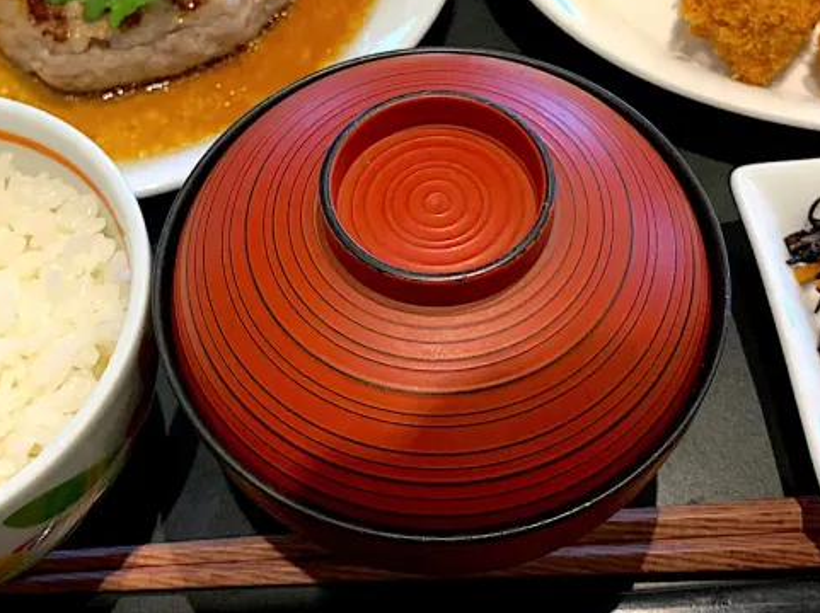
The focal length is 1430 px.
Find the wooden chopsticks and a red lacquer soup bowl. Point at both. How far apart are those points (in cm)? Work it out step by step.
Wooden chopsticks: pixel (592, 554), depth ≈ 30.2 cm
Red lacquer soup bowl: pixel (438, 307), depth ≈ 26.4 cm
Difference across the image ≈ 6.4 cm
Depth difference = 30.2 - 26.4 = 3.8 cm
Total distance = √(difference across the image² + depth difference²) = √(6.4² + 3.8²) = 7.4 cm
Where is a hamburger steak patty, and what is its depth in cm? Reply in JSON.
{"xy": [154, 26], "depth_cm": 40.9}
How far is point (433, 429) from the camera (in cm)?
26.1
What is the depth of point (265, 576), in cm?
30.6
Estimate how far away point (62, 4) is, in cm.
40.7
